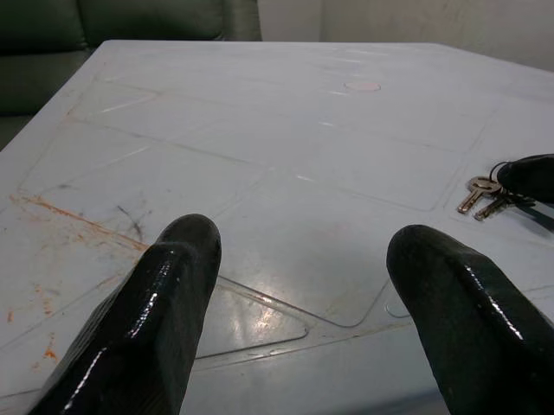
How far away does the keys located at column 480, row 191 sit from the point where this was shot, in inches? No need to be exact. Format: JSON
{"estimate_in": 10}
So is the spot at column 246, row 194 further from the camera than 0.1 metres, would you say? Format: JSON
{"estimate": true}
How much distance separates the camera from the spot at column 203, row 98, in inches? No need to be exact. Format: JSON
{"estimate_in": 17}
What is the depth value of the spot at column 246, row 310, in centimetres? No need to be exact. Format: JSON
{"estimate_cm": 15}
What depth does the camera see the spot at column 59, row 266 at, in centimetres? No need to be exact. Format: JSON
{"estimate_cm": 17}
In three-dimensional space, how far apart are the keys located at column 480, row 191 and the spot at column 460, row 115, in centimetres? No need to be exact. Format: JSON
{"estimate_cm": 18}
